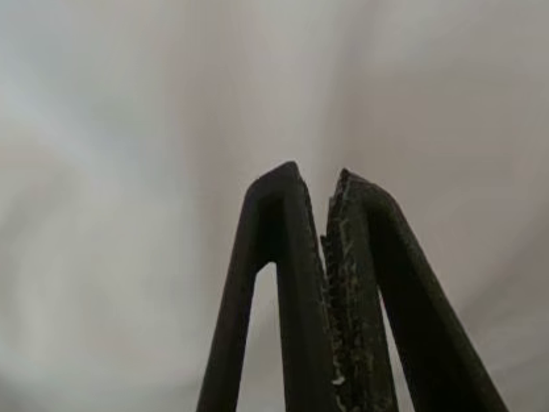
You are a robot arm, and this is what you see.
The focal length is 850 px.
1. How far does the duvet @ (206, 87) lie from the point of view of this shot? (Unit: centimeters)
20.8 centimeters
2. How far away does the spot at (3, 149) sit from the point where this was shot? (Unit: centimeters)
22.0 centimeters
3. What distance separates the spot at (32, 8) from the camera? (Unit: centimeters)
20.5 centimeters
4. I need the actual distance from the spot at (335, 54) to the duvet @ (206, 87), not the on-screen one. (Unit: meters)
0.032 meters
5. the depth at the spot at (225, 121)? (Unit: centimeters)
20.9 centimeters
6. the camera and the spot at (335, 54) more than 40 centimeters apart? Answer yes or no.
No
